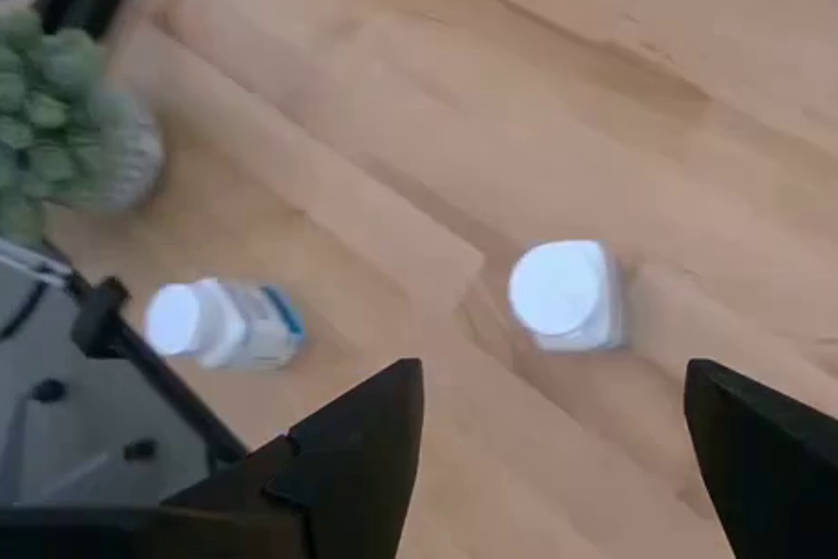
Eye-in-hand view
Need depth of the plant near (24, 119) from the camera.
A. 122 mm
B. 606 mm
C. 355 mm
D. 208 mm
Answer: C. 355 mm
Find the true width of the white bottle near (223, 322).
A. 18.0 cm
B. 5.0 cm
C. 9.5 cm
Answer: B. 5.0 cm
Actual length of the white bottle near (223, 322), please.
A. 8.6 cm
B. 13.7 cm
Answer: A. 8.6 cm
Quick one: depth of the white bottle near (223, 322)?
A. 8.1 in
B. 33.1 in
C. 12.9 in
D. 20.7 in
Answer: C. 12.9 in
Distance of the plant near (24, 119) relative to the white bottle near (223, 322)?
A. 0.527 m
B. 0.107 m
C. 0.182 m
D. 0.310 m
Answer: C. 0.182 m
